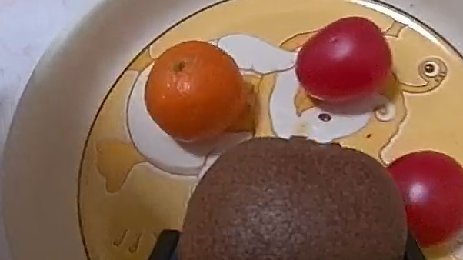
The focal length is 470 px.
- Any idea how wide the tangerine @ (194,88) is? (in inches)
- 1.4 in
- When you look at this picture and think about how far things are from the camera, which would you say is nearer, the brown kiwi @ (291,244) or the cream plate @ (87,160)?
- the brown kiwi
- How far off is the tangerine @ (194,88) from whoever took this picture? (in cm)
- 15.5 cm
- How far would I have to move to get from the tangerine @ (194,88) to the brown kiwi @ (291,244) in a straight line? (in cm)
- 8.0 cm
